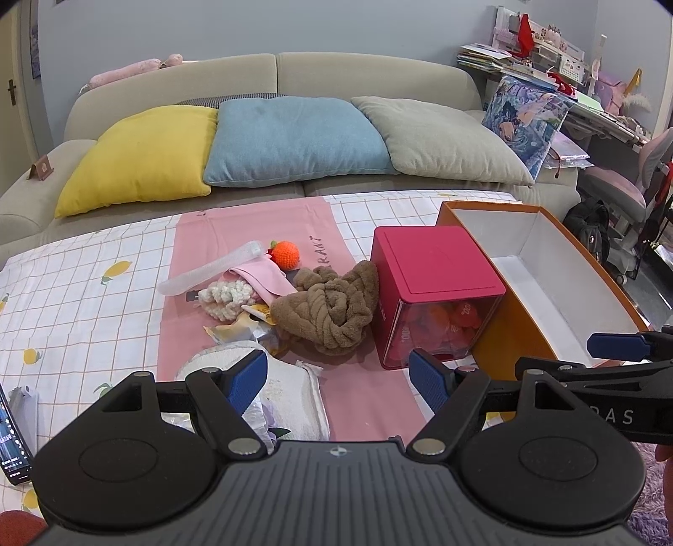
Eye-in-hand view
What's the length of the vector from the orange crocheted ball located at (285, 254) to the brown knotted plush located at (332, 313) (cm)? approx 15.0 cm
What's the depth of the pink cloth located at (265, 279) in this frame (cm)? Roughly 36.7 cm.
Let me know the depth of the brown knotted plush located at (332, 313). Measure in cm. About 32.1 cm from the camera.
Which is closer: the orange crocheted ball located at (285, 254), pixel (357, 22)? The orange crocheted ball located at (285, 254) is in front.
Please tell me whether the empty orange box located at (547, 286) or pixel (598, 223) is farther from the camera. Pixel (598, 223) is deeper.
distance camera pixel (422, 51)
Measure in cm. I'd say 122.3 cm.
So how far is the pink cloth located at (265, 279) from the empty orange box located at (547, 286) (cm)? Estimated: 45.1 cm.
